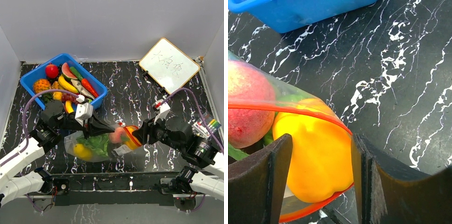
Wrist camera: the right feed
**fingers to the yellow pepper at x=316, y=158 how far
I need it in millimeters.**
20 mm

